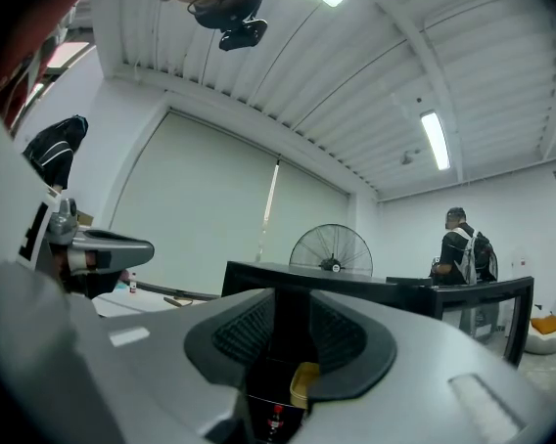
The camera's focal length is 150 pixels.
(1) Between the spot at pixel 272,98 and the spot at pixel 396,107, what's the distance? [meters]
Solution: 1.56 metres.
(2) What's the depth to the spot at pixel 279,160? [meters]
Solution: 2.22 metres.
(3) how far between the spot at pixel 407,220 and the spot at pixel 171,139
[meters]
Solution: 4.40 metres.
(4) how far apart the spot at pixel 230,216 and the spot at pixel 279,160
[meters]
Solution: 1.16 metres.
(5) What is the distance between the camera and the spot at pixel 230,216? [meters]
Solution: 1.80 metres.
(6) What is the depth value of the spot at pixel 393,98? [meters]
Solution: 1.09 metres.
